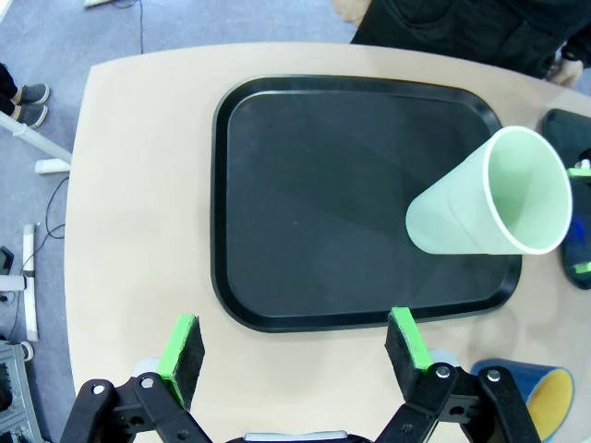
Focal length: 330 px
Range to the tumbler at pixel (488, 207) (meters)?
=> 0.178 m
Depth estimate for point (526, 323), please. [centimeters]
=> 33.6 cm
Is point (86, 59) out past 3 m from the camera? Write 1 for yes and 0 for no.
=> 0
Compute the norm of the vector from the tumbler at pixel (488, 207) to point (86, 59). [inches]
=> 71.2 in
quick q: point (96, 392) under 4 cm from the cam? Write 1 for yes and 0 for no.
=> 0
